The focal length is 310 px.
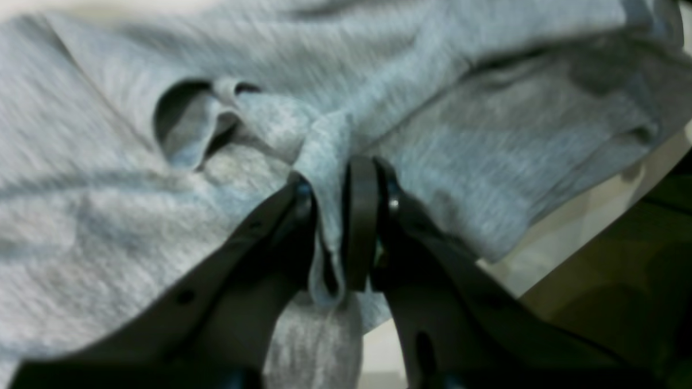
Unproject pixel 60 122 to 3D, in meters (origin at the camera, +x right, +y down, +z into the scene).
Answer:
(-0.117, -0.029, 0.126)

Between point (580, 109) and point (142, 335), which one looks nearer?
point (142, 335)

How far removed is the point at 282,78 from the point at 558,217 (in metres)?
0.184

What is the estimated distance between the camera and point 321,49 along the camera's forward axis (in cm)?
14.5

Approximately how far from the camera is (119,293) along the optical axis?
12.9 cm

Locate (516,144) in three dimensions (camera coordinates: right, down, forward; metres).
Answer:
(0.099, -0.029, 0.180)

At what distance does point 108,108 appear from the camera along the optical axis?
0.428ft

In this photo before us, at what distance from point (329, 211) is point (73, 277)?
0.115m

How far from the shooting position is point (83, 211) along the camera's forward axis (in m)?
0.126

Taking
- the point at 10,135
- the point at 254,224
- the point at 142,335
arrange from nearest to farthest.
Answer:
1. the point at 142,335
2. the point at 254,224
3. the point at 10,135

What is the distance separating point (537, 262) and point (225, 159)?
189 mm

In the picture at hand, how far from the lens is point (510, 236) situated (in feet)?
0.522

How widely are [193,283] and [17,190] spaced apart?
4.65 inches

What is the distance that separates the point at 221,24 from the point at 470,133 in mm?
136

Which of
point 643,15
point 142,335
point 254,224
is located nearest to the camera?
point 142,335

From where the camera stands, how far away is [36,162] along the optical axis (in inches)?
4.87

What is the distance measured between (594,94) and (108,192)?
26.3cm

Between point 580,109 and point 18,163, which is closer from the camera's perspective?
point 18,163

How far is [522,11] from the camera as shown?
16.0 cm

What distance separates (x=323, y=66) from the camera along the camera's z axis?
0.148 m

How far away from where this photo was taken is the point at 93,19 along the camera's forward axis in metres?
0.129

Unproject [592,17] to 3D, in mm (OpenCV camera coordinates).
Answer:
(131, -94, 164)

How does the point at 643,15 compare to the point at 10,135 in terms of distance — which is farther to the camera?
the point at 643,15
